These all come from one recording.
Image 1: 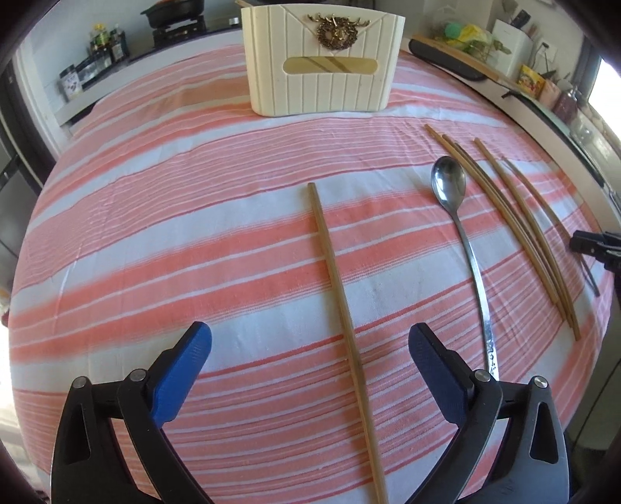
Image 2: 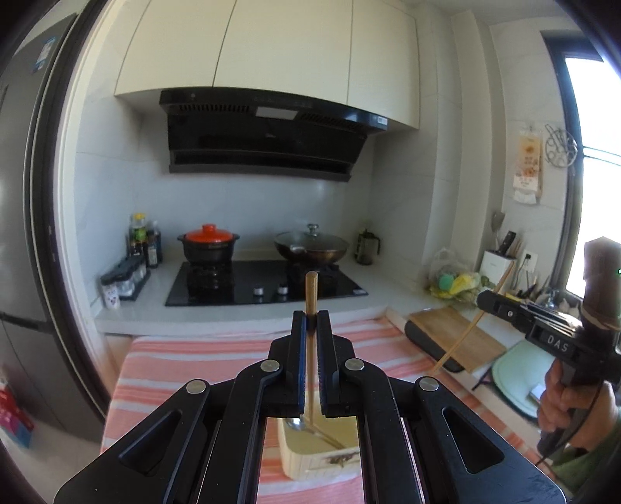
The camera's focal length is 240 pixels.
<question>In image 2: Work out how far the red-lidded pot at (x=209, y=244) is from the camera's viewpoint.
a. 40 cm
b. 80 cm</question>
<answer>b</answer>
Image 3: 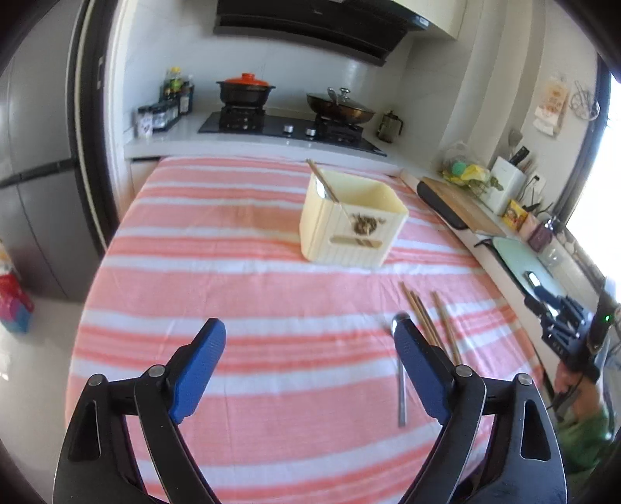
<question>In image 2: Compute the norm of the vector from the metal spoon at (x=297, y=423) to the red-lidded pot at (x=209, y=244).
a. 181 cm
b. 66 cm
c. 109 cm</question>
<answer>b</answer>
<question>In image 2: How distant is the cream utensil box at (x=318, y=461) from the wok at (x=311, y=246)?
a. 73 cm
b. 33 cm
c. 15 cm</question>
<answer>a</answer>
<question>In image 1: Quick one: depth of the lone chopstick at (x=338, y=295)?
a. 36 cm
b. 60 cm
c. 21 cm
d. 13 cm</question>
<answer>d</answer>
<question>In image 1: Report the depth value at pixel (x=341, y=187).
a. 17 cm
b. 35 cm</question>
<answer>a</answer>
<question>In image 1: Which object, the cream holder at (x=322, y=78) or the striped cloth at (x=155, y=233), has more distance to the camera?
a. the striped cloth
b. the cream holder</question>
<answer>b</answer>
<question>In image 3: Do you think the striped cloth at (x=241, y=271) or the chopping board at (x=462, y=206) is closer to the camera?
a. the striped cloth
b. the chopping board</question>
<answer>a</answer>
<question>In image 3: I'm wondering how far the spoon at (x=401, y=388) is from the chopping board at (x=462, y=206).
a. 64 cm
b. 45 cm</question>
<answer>a</answer>
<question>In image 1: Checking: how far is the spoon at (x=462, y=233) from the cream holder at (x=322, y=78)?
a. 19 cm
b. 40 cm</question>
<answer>a</answer>
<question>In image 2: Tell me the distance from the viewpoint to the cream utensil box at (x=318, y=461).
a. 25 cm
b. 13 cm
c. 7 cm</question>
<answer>a</answer>
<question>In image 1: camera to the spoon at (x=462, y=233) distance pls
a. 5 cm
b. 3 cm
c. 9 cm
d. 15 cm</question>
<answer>d</answer>
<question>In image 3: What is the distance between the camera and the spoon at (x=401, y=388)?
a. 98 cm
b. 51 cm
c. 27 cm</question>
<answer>c</answer>
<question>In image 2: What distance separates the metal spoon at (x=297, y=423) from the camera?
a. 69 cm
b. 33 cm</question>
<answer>b</answer>
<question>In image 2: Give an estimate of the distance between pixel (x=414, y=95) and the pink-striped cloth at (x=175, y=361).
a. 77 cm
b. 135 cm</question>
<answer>b</answer>
